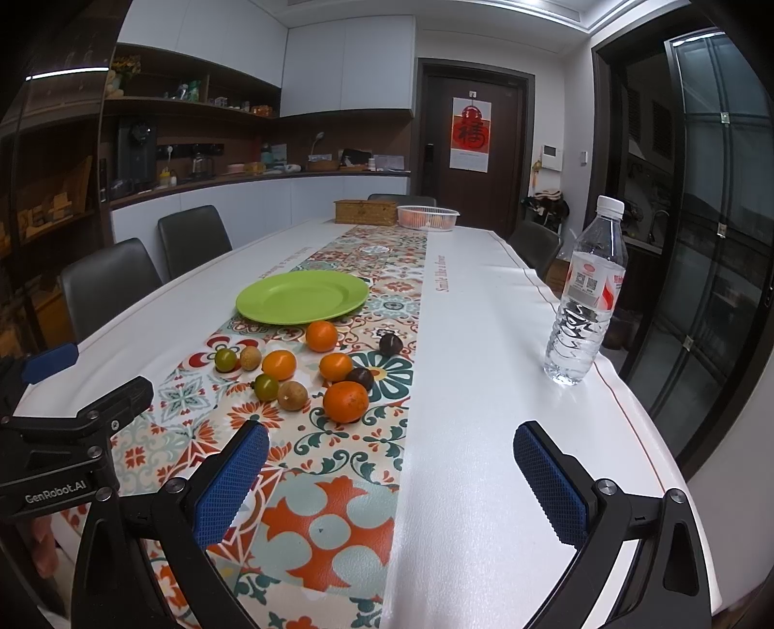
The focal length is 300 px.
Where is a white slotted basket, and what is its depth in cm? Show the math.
Position in the image: (415, 217)
Endpoints: (397, 216), (455, 220)
Span in the image = √((455 − 397)² + (220 − 216)²) = 58 px
Physical span ≈ 23.6 cm
Distance from the camera = focal length × physical span ÷ span in the image = 300 × 23.6 ÷ 58 = 122.1 cm
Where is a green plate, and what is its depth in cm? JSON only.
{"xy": [294, 298], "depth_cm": 48.5}
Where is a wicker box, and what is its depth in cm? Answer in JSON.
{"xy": [356, 213], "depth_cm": 117.8}
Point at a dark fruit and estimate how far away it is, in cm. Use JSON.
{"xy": [358, 374], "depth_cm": 29.0}
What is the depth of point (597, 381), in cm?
32.6
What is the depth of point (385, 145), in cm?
204.6
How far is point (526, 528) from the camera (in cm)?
17.0
